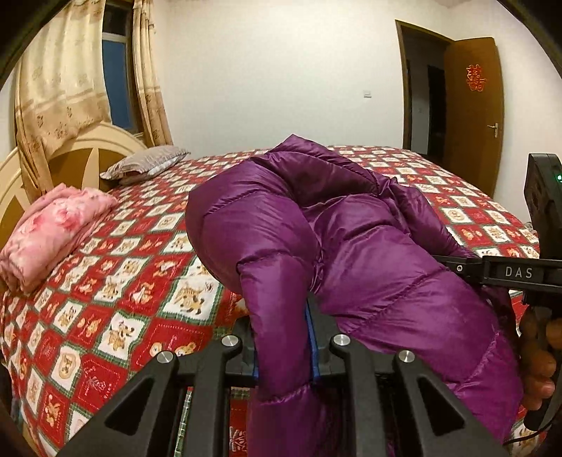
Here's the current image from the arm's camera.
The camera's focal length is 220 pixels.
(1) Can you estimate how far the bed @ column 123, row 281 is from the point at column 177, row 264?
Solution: Approximately 12.1cm
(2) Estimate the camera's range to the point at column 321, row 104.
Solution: Approximately 166.4cm
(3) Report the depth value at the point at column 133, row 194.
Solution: Approximately 82.4cm
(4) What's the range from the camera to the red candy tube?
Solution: Can't see any red candy tube
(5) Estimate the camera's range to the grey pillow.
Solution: Approximately 102.4cm
